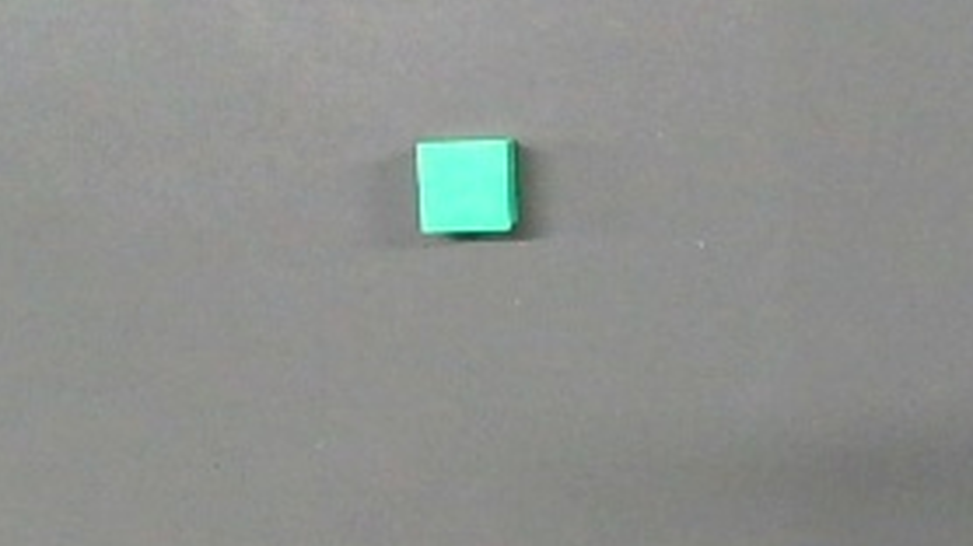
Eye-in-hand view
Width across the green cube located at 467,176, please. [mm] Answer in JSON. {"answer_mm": 38}
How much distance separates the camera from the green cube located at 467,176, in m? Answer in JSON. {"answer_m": 0.529}
